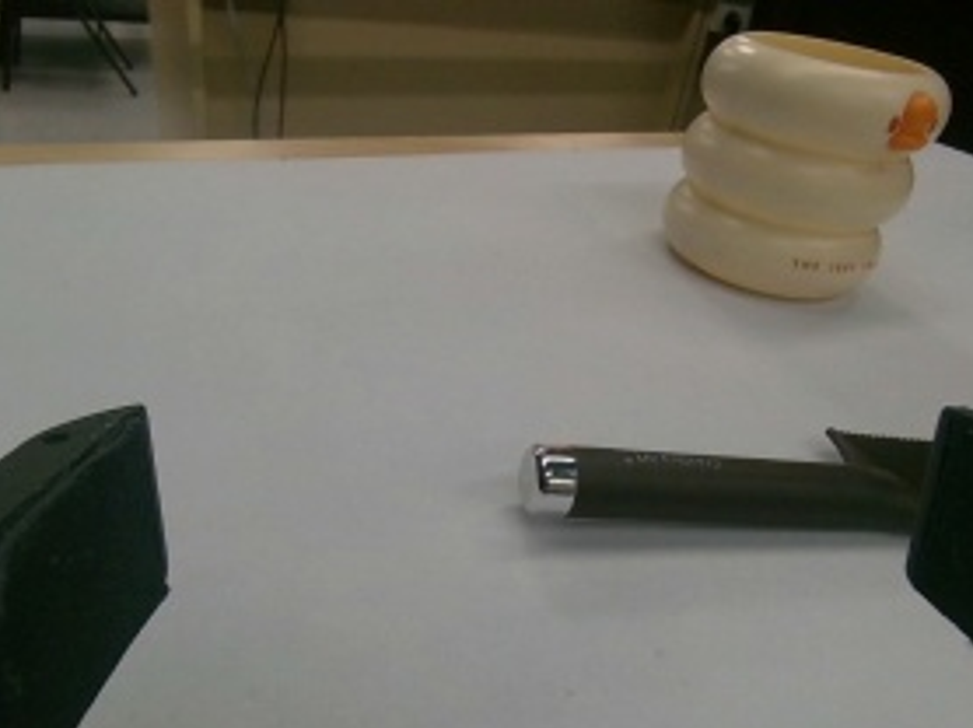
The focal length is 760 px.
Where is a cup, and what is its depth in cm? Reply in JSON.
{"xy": [806, 131], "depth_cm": 30.3}
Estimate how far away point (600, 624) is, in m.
0.180
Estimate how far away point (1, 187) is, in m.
0.336
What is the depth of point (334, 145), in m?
0.512
